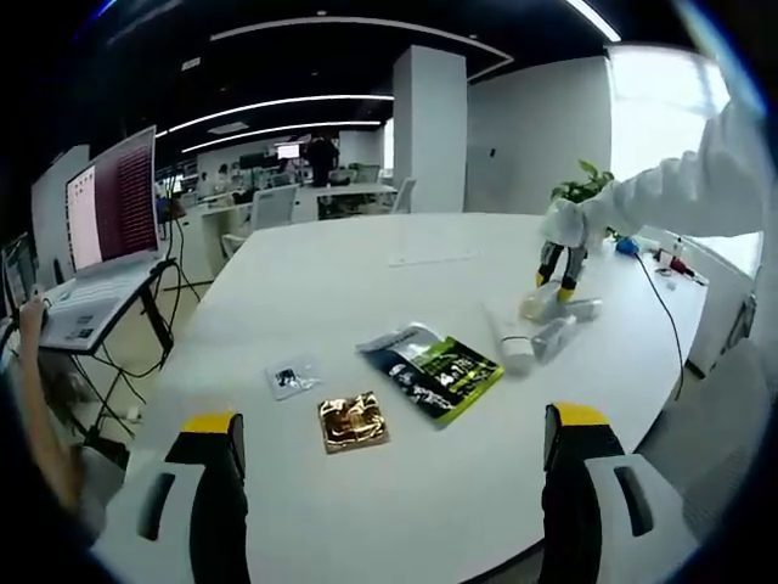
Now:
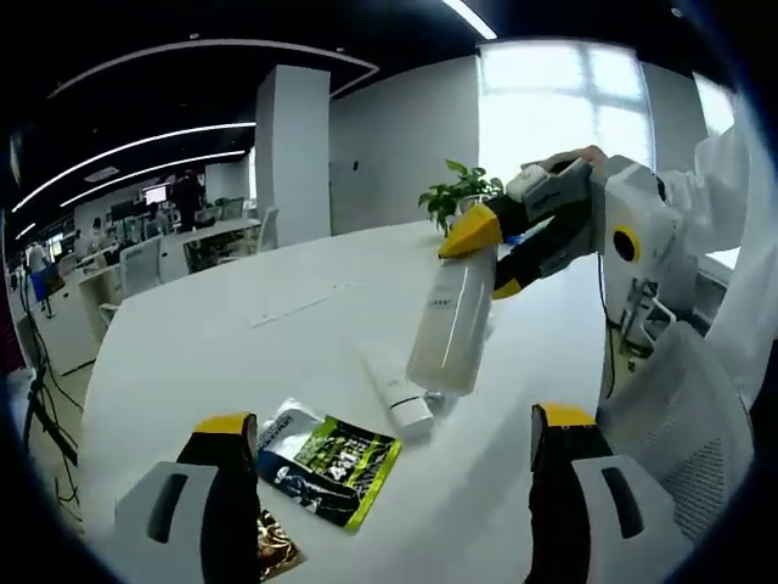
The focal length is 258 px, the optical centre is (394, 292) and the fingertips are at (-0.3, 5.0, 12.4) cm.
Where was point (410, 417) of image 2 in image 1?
[514, 350]
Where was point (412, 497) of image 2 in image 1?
[499, 413]
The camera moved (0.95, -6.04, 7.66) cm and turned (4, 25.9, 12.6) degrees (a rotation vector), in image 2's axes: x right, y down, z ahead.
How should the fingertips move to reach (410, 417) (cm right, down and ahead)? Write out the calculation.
Match in image 1: (514, 350)
Lens distortion: too large to triangulate
Depth ~ 24.9 cm
Right of the camera ~ 1.7 cm
Down from the camera ~ 13.3 cm
From the fingertips = (right, down, depth) - fingertips = (1.7, 13.3, 24.9) - (-0.3, 5.0, 12.4) = (2.0, 8.3, 12.5) cm
Is that point where the fingertips would close? no
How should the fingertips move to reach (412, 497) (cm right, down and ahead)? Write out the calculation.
Match in image 1: (499, 413)
Lens distortion: too large to triangulate
Depth ~ 18.7 cm
Right of the camera ~ 1.8 cm
Down from the camera ~ 19.4 cm
From the fingertips = (right, down, depth) - fingertips = (1.8, 19.4, 18.7) - (-0.3, 5.0, 12.4) = (2.1, 14.4, 6.3) cm
Is that point where the fingertips would close? no
